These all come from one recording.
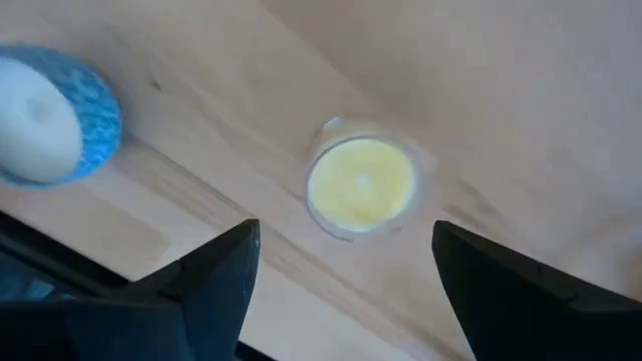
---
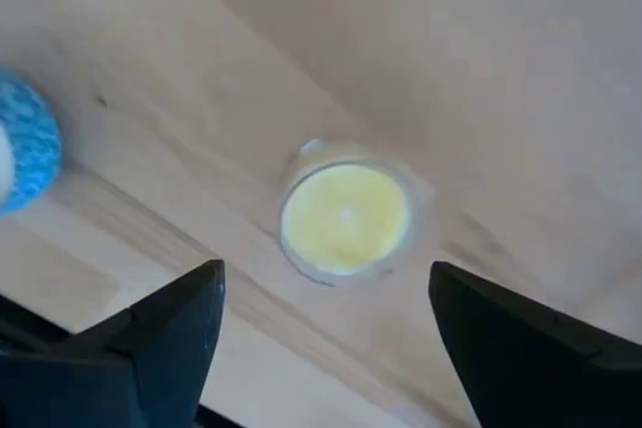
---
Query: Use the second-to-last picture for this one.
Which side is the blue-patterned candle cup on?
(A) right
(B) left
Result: (B) left
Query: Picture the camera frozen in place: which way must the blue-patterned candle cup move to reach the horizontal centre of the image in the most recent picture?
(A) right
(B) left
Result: (A) right
